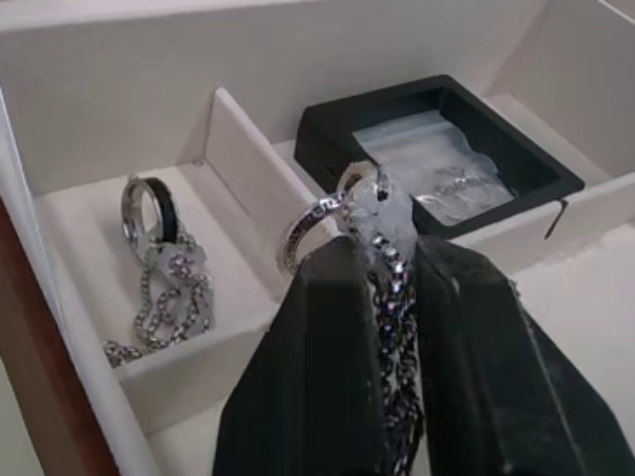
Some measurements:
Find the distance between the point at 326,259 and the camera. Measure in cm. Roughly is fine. 9
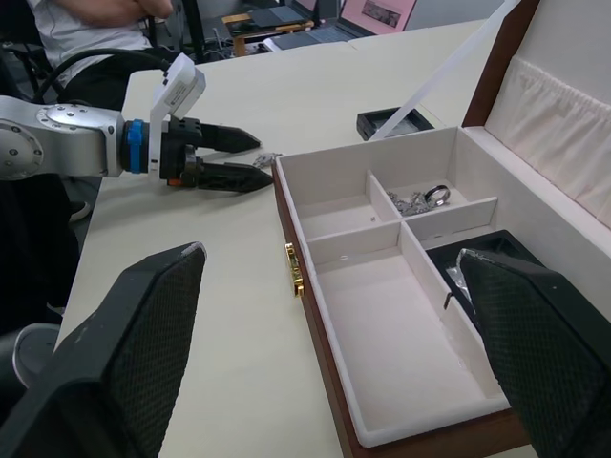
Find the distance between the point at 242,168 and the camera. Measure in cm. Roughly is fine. 36
